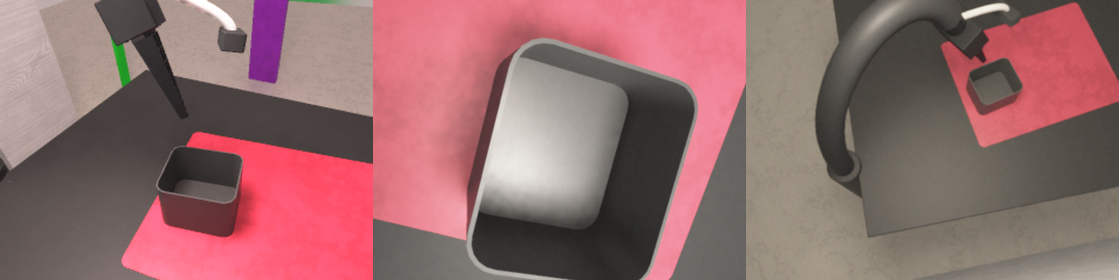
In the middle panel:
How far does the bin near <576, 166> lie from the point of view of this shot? 26.8 cm.
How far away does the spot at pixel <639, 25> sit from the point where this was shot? 26.7 cm.
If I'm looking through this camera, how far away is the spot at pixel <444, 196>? 24.9 cm.
